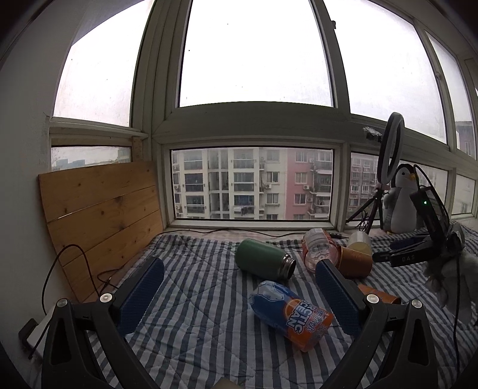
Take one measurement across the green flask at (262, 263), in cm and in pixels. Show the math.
Real size ~ 7.2 cm
Endpoints: (258, 276), (271, 244)
Size in pixels = sqrt((271 - 258)**2 + (276 - 244)**2) = 35 px
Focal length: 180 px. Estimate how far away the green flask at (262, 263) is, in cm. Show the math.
Distance = focal length * real size / size in pixels = 180 * 7.2 / 35 = 37.0 cm
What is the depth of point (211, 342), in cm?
21.0
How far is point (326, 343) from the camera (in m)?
0.19
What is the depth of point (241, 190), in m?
0.70
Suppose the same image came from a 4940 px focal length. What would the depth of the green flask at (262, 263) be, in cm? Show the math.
Distance = focal length * real size / size in pixels = 4940 * 7.2 / 35 = 1016.2 cm
